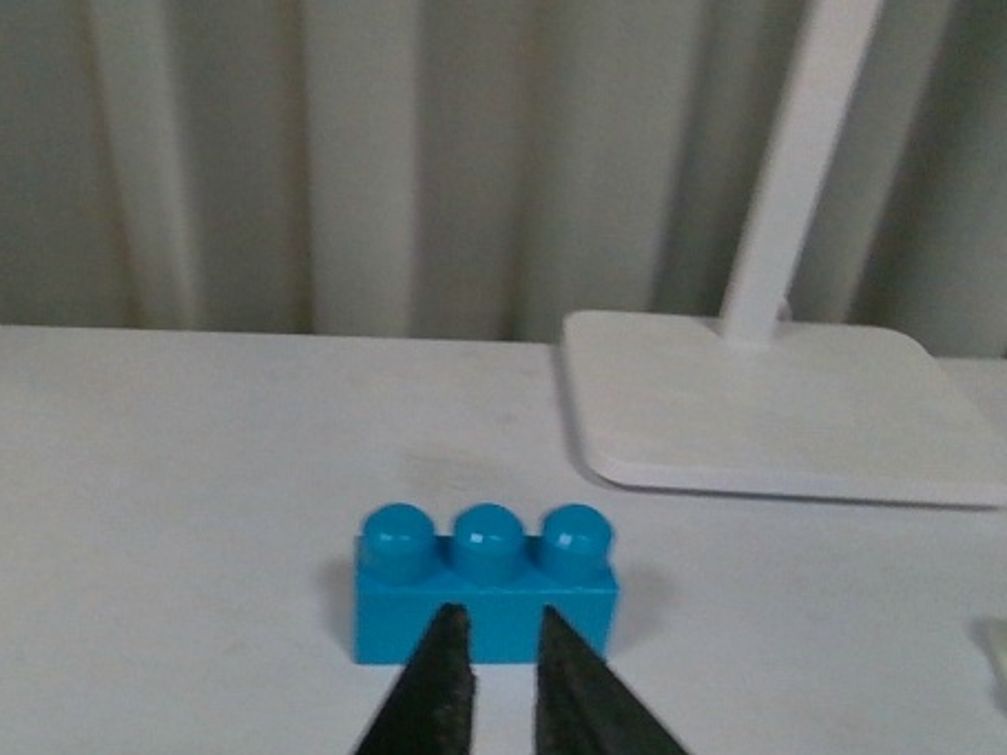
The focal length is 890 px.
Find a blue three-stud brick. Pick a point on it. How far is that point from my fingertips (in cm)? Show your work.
Where the fingertips would meet: at (493, 633), depth ≈ 10.2 cm
Blue three-stud brick: at (490, 570), depth ≈ 30.8 cm
Forward = object depth − fingertip depth = 30.8 − 10.2 = 20.6 cm
Right of the fingertips ≈ 2.0 cm
Down from the fingertips ≈ 1.5 cm
Total distance = √(forward² + right² + down²) = √(20.6² + 2.0² + 1.5²) = 20.8 cm
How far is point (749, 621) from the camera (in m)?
0.36
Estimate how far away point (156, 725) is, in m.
0.31
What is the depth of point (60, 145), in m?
0.56
